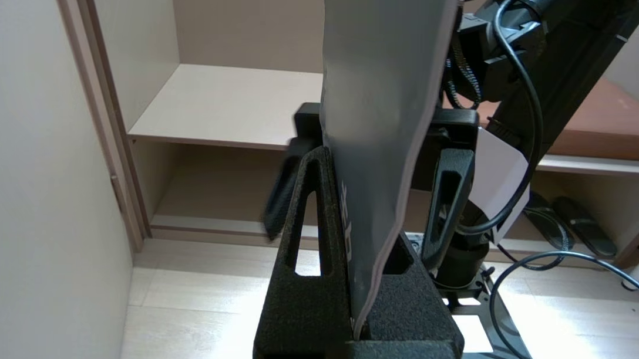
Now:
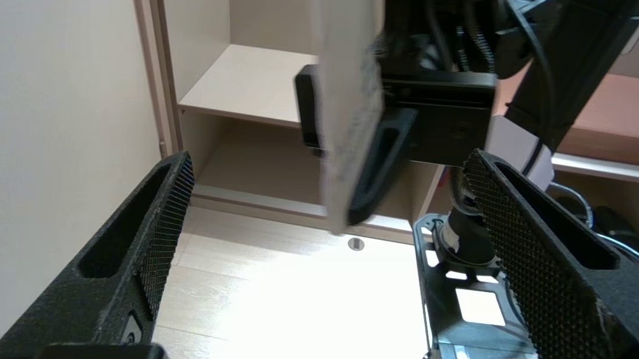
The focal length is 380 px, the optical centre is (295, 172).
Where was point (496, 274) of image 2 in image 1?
[477, 295]
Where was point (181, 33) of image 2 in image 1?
[126, 58]
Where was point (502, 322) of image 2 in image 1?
[490, 349]
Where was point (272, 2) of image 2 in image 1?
[221, 18]
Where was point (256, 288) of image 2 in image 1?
[230, 321]
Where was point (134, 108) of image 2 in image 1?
[77, 145]
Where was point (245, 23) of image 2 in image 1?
[195, 41]
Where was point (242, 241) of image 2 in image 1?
[211, 271]
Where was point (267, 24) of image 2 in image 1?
[218, 41]
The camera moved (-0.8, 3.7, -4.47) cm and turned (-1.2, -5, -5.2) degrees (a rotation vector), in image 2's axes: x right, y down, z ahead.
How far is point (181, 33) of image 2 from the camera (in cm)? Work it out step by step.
Same point in image 1: (126, 58)
Lens distortion: small
Corrected for the turn = (126, 58) rotated by (1.2, 5, 5.2) degrees = (174, 40)
Parallax in x = 174 - 181 = -7 px, too small to triangulate
Depth: about 102.6 cm
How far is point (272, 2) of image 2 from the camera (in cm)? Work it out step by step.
Same point in image 1: (221, 18)
Lens distortion: small
Corrected for the turn = (221, 18) rotated by (1.2, 5, 5.2) degrees = (269, 6)
Parallax in y = 6 - 2 = 4 px, too small to triangulate
Depth: about 134.4 cm
